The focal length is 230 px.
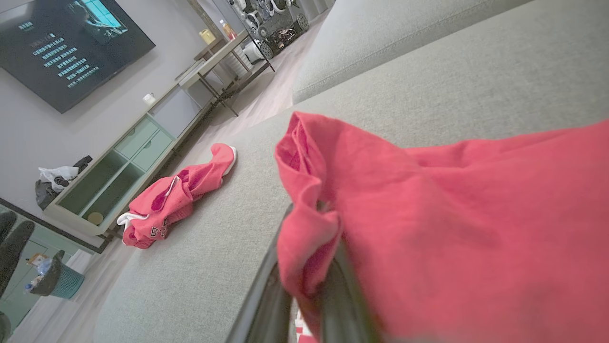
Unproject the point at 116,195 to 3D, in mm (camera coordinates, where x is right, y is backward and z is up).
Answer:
(-1525, -1868, -38)

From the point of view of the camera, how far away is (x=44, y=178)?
152.3 centimetres

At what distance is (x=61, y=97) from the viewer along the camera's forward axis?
1739 millimetres

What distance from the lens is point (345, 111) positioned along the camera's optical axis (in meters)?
0.291

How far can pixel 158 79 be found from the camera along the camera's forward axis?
2465 mm

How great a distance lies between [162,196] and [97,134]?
7.444 feet

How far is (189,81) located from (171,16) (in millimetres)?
1528

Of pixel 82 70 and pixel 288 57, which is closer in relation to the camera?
pixel 82 70

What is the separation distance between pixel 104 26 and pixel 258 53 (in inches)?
64.62

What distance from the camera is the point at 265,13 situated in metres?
2.937

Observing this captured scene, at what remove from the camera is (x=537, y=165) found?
0.104m

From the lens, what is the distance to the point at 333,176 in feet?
0.382

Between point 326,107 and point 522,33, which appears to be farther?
point 326,107

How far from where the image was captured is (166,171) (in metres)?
2.305

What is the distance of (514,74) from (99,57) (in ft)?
9.558

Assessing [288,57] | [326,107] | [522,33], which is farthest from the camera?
[288,57]

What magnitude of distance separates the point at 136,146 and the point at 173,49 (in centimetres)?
149.3

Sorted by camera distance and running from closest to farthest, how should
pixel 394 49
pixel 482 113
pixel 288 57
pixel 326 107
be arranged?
pixel 482 113 → pixel 326 107 → pixel 394 49 → pixel 288 57

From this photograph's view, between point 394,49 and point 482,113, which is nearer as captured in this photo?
point 482,113

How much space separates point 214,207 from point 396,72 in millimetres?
300

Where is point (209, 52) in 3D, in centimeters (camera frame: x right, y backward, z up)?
(-107.2, -260.2, 155.1)

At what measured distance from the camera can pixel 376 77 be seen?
31.3cm

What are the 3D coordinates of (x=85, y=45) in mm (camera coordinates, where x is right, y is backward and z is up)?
(-1897, -1920, 1255)
